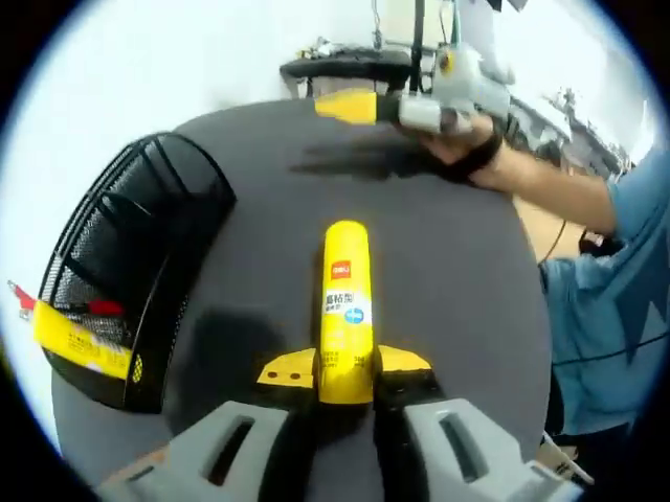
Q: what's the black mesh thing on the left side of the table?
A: a mesh basket / desk organizer
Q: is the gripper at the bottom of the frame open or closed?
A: partly open
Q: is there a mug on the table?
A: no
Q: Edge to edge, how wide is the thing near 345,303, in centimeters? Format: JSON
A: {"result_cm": 2.8}
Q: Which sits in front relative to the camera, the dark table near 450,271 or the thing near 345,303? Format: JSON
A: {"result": "thing near 345,303"}
